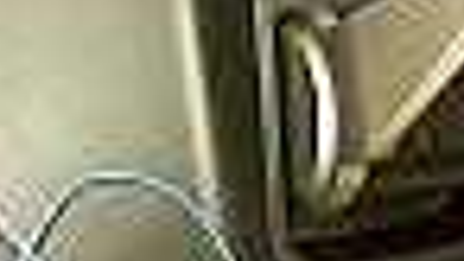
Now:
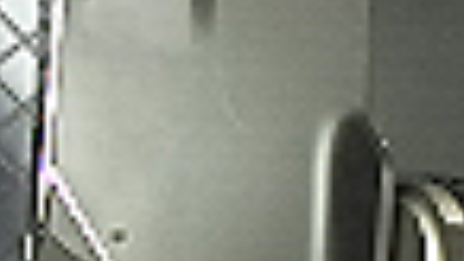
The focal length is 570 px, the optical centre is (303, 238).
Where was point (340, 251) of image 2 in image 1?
[221, 105]
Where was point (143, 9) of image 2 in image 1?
out of view
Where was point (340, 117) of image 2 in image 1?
out of view
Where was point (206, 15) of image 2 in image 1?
out of view
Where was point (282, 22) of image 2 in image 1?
out of view
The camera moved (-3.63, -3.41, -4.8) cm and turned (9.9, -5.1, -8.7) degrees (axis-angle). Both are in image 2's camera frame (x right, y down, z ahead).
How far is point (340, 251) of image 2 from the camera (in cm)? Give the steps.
In image 1: (221, 105)
Lens distortion: small
With the camera's turn undone = (221, 105) rotated by (-9.9, 5.1, 8.7) degrees = (287, 199)
Parallax in x = 287 - 340 = -53 px
Pixels from centre = 287 - 303 = -16 px
Depth = (focal length * move right - pixels from centre * move ahead) / parallax = (570 * (-3.63) - (-16) * (-4.8)) / (-53) = (-2069.1 - 76.8) / (-53) = -2145.9 / (-53) = 40.5 cm
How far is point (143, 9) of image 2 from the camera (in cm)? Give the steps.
In image 1: out of view, so can't triangulate
Estimated depth: about 38.4 cm
